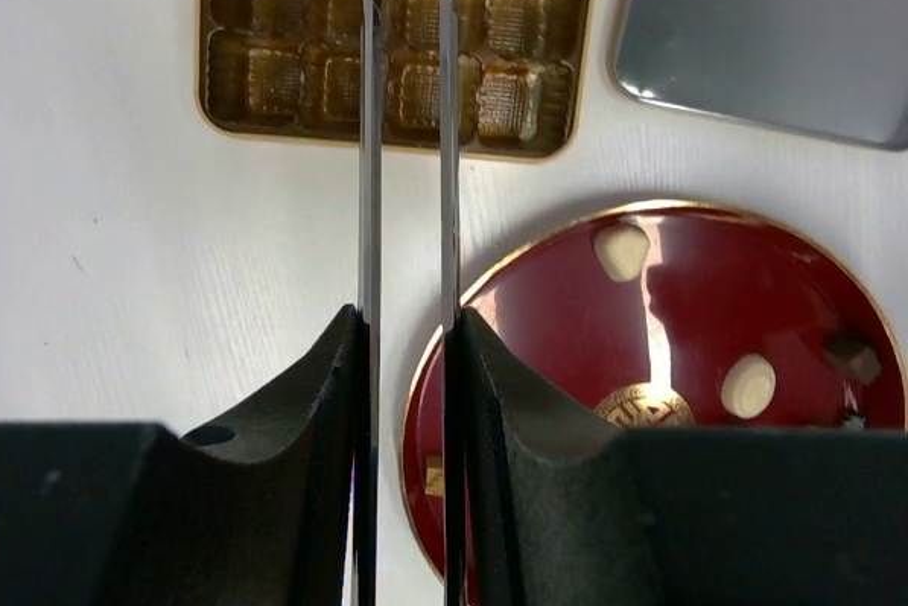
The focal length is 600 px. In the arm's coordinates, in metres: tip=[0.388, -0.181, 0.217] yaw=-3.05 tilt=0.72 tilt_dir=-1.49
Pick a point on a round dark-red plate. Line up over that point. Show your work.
Round dark-red plate: at (730, 283)
Where the gripper would land: (409, 226)
Error right in the picture ≈ 0.190 m
Error up in the picture ≈ -0.033 m
Picture right, in the arm's axes = (cos(yaw), sin(yaw)) = (cos(-3.05), sin(-3.05)) = (-0.996, -0.091)
Picture up, in the arm's axes = (-sin(yaw), cos(yaw)) = (0.091, -0.996)
Move = error right * picture right + error up * picture up = 0.190 * (-0.996, -0.091) + (-0.033) * (0.091, -0.996) = (-0.192, 0.016) m
Goal = tip + move = (0.388, -0.181) + (-0.192, 0.016) = (0.196, -0.165) m
Distance to move = sqrt((-0.192)^2 + 0.016^2) = 0.193 m
Lined up before moving (within 0.02 m)? 0.193 >= 0.02, so no
